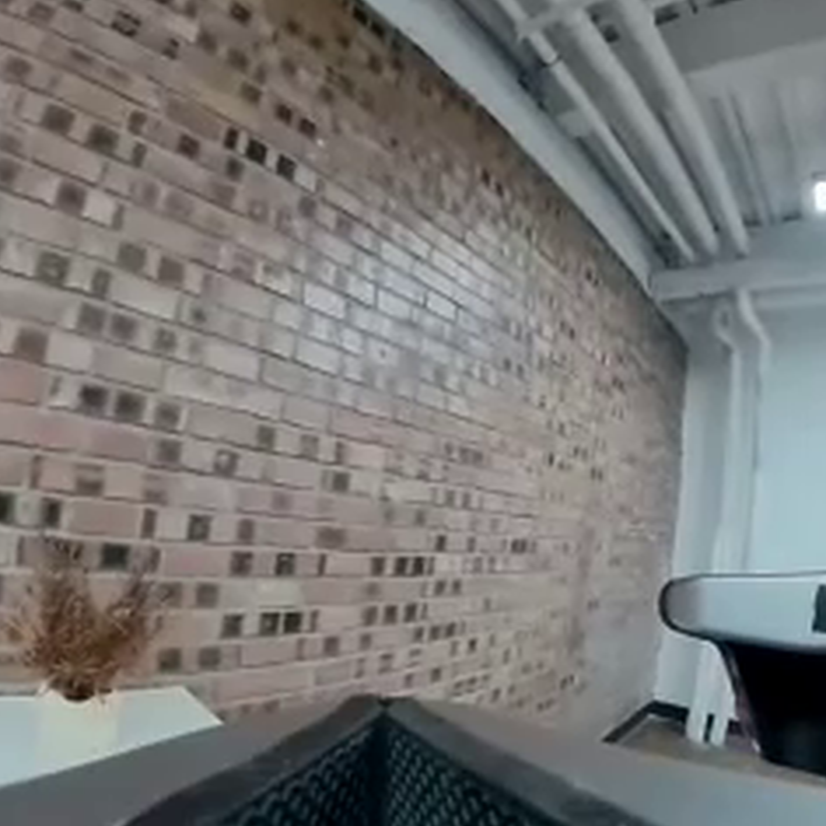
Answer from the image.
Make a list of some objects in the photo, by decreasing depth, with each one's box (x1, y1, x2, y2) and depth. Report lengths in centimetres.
- white vase: [35, 686, 119, 766]; 55.8 cm
- dried brown plant: [7, 542, 164, 700]; 55.5 cm

